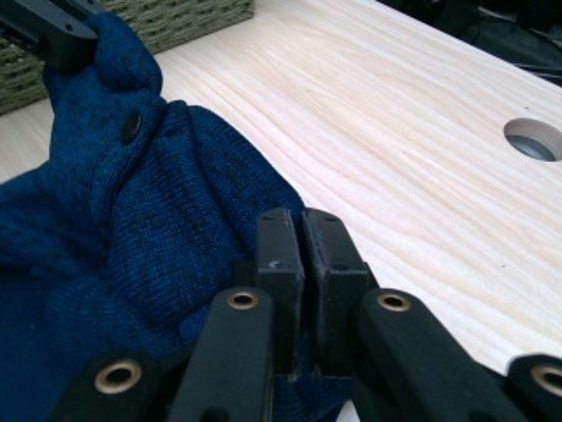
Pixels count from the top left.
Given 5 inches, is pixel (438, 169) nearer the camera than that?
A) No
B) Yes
A)
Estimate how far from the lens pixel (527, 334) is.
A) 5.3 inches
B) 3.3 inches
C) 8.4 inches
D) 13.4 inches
C)
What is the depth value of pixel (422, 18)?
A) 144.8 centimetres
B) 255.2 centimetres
A)
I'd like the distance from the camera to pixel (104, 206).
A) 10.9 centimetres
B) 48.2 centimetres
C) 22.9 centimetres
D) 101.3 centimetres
A)
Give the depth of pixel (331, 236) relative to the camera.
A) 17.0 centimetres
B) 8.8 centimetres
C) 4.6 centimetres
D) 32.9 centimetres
B)
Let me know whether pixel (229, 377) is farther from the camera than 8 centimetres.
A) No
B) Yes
A)
